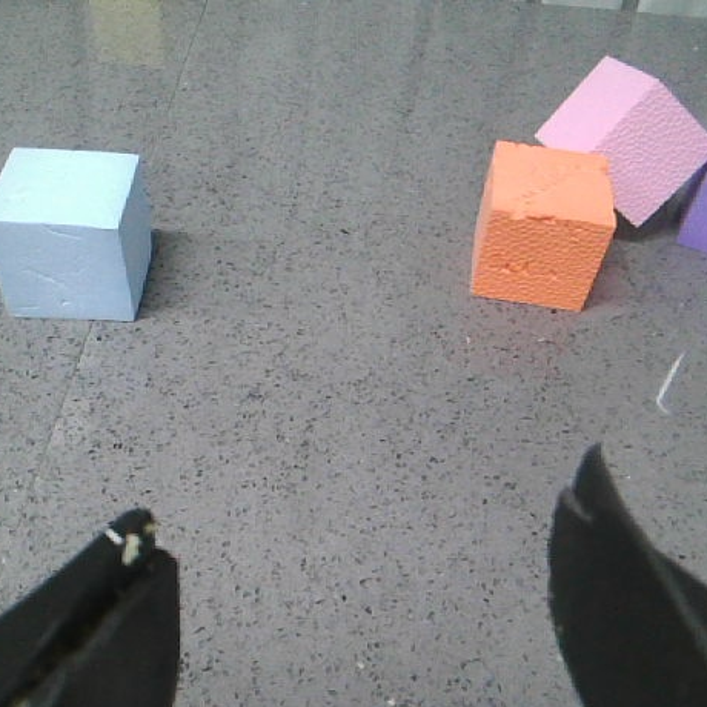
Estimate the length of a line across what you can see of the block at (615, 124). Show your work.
Physical size ≈ 8.1 cm
Opposite edges: (576, 89), (681, 184)
Apparent size = sqrt((681 - 576)^2 + (184 - 89)^2) = 142 px
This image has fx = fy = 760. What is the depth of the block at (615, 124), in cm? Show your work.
Depth = focal length * physical size / apparent size = 760 * 8.1 / 142 = 43.4 cm
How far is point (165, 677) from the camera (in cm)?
11.1
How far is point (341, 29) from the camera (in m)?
0.619
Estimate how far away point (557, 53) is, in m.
0.620
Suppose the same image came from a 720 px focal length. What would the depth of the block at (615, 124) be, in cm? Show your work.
Depth = focal length * physical size / apparent size = 720 * 8.1 / 142 = 41.1 cm
